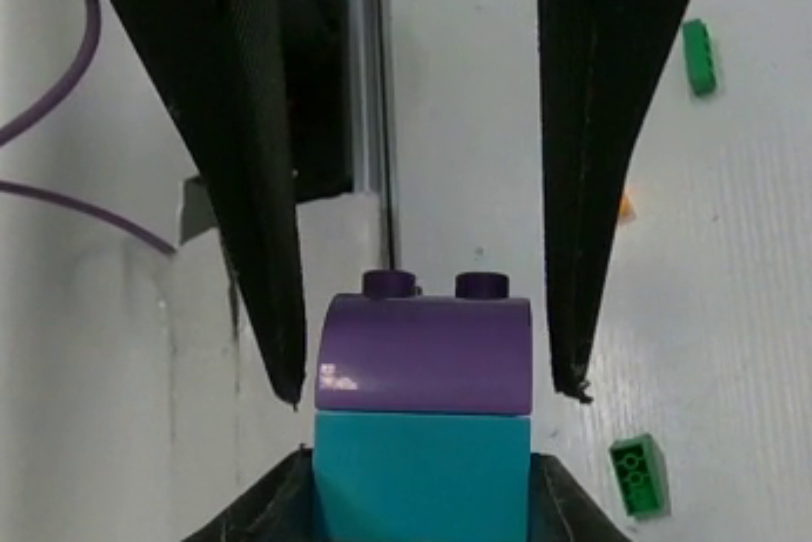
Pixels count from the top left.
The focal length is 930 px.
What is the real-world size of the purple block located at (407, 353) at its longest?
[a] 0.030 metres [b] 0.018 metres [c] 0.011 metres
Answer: [a] 0.030 metres
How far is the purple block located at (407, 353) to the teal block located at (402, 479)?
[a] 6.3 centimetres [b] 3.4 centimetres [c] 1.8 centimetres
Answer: [c] 1.8 centimetres
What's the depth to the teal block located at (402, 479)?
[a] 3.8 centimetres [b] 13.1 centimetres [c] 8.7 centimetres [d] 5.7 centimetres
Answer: [b] 13.1 centimetres
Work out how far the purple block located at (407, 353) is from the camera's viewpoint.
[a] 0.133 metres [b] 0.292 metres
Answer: [a] 0.133 metres
